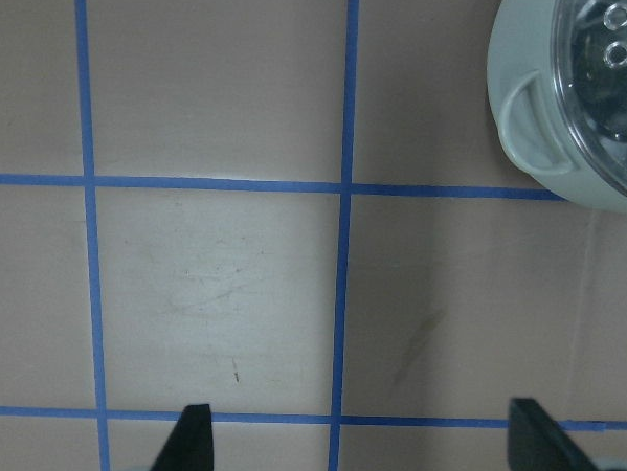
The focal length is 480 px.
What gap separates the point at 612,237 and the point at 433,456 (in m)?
0.285

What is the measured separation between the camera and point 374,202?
456 mm

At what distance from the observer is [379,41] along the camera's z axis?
429 millimetres

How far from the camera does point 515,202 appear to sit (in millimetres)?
455

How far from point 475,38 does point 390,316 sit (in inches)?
10.58

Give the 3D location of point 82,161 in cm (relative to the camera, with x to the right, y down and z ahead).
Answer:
(-21.4, -6.8, 45.1)

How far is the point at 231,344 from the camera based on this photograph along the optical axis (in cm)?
48.4

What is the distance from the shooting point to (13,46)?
1.419 feet

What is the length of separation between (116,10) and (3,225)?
0.743ft

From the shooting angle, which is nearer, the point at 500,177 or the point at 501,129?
the point at 501,129

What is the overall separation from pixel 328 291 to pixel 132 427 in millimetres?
249

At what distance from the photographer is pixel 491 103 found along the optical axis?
0.401 m

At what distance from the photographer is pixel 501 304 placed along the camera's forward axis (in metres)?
0.473

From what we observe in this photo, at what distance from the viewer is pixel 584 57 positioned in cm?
39.3

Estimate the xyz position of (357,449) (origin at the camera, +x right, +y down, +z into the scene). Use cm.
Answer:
(4.6, 22.4, 50.4)

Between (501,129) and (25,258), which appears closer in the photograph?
(501,129)

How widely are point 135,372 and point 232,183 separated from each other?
8.52 inches

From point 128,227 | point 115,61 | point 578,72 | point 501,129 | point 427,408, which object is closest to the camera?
point 501,129

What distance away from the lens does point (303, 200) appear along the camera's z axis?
1.497 feet

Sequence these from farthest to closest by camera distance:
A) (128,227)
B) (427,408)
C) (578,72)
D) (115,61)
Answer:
(427,408)
(128,227)
(115,61)
(578,72)

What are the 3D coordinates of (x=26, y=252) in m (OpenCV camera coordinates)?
(-0.275, 0.017, 0.468)

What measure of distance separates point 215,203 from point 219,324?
121mm
